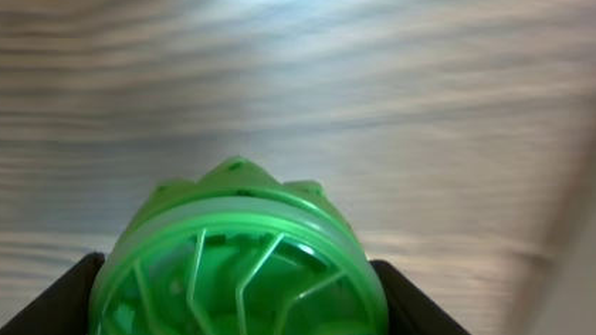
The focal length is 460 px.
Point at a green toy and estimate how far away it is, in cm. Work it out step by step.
Location: (237, 287)
Edge pixels: (105, 262), (368, 262)
Size in the image = 368 - 105 = 263 px
Physical size: about 4.3 cm
Depth = focal length * physical size / size in the image = 460 * 4.3 / 263 = 7.5 cm
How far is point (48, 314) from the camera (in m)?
0.068
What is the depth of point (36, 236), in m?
0.188
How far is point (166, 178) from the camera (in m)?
0.185
